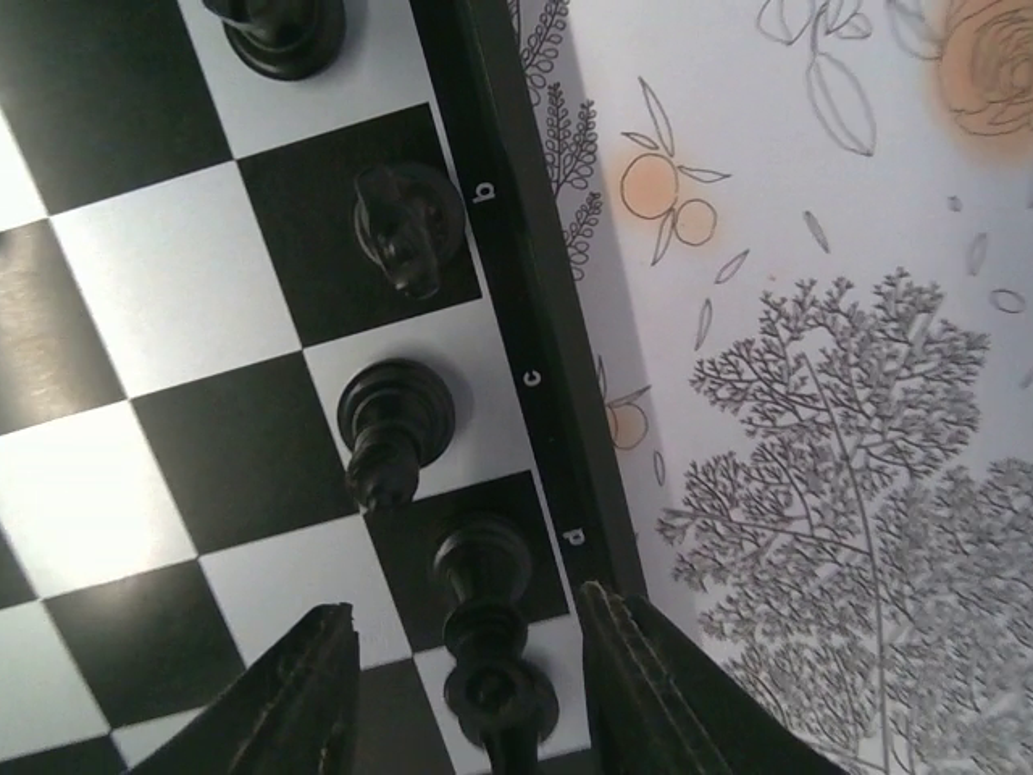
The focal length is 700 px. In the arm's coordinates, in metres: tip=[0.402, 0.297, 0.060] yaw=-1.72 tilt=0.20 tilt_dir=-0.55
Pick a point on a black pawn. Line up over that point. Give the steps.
Black pawn: at (286, 33)
Going straight down, the gripper lands at: (476, 550)
Offset right in the picture ≈ -0.024 m
Offset up in the picture ≈ 0.081 m
Picture right, in the arm's axes = (cos(yaw), sin(yaw)) = (cos(-1.72), sin(-1.72)) = (-0.149, -0.989)
Picture up, in the arm's axes = (-sin(yaw), cos(yaw)) = (0.989, -0.149)
Move = offset right × picture right + offset up × picture up = -0.024 × (-0.149, -0.989) + 0.081 × (0.989, -0.149) = (0.084, 0.012) m
Target = tip + move = (0.402, 0.297) + (0.084, 0.012) = (0.486, 0.309) m
Distance to move = √(0.084² + 0.012²) = 0.085 m
Already lined up (within 0.02 m)? 0.085 ≥ 0.02, so no
